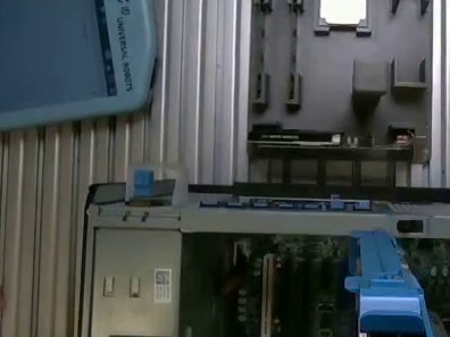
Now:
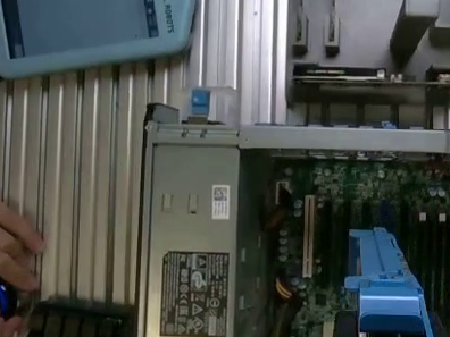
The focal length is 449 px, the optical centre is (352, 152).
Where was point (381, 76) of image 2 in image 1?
[336, 141]
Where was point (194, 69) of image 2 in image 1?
[156, 123]
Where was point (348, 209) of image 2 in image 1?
[307, 268]
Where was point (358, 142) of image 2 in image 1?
[302, 226]
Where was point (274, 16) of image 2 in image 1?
[235, 70]
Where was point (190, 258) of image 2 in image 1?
out of view
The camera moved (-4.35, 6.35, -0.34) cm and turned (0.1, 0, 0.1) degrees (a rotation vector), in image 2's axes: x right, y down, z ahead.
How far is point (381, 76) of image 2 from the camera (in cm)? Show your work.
Match in image 1: (336, 141)
Lens distortion: small
Corrected for the turn = (336, 141) rotated by (-0.1, 0, -0.1) degrees = (336, 142)
Parallax in y = 142 − 76 = 66 px
Pixels from centre = 142 − 152 = -10 px
Depth = (focal length × move down − pixels from centre × move ahead) / parallax = (449 × 6.35 − (-10) × (-0.34)) / 66 = (2851.15 − 3.4) / 66 = 2847.75 / 66 = 43.1 cm
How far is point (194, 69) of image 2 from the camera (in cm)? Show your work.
Match in image 1: (156, 123)
Lens distortion: small
Corrected for the turn = (156, 123) rotated by (-0.1, 0, -0.1) degrees = (156, 124)
Parallax in y = 124 − 69 = 55 px
Pixels from centre = 124 − 152 = -28 px
Depth = (focal length × move down − pixels from centre × move ahead) / parallax = (449 × 6.35 − (-28) × (-0.34)) / 55 = (2851.15 − 9.52) / 55 = 2841.63 / 55 = 51.7 cm
